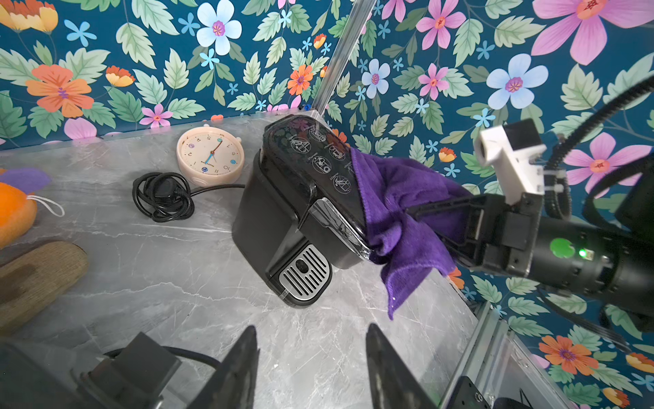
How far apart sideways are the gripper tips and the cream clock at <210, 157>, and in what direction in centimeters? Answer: 21.1 left
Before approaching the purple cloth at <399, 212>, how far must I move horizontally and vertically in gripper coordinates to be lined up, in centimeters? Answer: 8.8 right / 2.7 down
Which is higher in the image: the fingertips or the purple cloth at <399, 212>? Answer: the purple cloth at <399, 212>
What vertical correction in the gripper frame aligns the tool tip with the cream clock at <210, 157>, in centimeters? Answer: 3.8 down
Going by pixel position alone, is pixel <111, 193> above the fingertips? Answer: yes
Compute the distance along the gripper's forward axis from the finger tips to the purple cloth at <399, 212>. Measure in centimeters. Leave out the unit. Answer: 15.2
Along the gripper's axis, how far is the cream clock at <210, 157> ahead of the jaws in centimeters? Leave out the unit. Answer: 38.6
